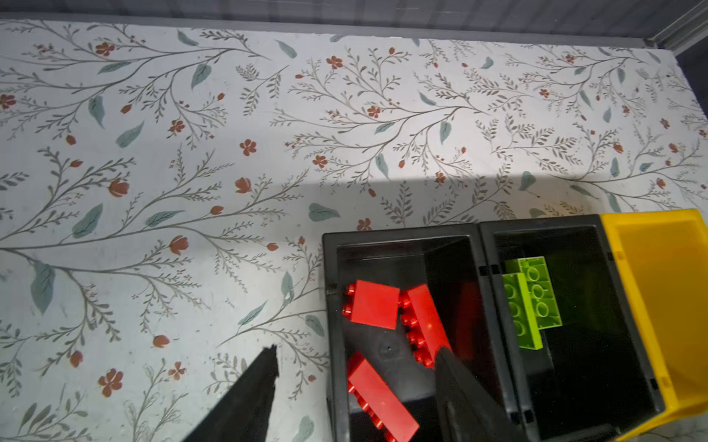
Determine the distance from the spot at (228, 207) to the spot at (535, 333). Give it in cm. I get 30.2 cm.
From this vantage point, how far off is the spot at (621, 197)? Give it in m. That's 0.328 m.
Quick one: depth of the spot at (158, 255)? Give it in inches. Close to 8.5 in.
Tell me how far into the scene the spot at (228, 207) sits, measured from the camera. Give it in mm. Estimated at 237 mm.
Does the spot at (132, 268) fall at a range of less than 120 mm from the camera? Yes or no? no
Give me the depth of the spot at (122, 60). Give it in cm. 25.4 cm from the camera.
